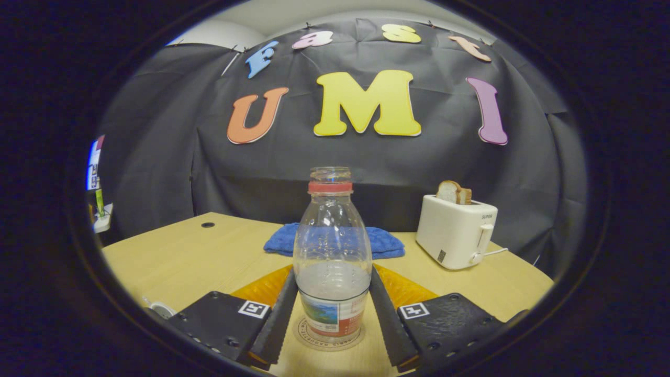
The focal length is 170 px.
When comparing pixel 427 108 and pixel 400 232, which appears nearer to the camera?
pixel 427 108

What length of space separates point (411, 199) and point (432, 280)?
0.307 m

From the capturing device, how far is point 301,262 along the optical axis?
0.106m

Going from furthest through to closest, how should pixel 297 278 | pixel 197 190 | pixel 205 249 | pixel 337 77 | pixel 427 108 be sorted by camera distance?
pixel 197 190, pixel 337 77, pixel 427 108, pixel 205 249, pixel 297 278

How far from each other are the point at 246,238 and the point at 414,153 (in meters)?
0.599

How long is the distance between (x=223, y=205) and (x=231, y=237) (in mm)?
420

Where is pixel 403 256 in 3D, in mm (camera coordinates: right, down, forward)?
(170, 187, 381)

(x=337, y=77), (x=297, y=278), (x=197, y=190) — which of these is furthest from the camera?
(x=197, y=190)

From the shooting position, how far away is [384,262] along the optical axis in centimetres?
36.3

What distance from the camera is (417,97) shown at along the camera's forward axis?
0.434 m

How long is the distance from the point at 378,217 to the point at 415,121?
38.4 centimetres

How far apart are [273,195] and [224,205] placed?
1.199ft

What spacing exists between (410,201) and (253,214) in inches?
25.19

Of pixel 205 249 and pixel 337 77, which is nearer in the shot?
pixel 205 249

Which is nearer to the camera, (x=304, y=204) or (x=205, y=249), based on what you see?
(x=205, y=249)

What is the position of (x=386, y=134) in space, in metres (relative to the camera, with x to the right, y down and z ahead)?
(0.156, -0.209, 0.488)

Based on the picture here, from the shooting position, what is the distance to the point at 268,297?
7.9 cm

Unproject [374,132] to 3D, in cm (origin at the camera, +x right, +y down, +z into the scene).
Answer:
(12.0, -21.8, 50.2)

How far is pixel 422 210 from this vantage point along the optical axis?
0.457m

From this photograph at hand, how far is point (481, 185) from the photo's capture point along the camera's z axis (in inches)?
16.28

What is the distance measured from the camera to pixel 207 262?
0.904 feet

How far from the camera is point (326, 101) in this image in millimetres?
535

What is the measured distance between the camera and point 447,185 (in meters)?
0.384
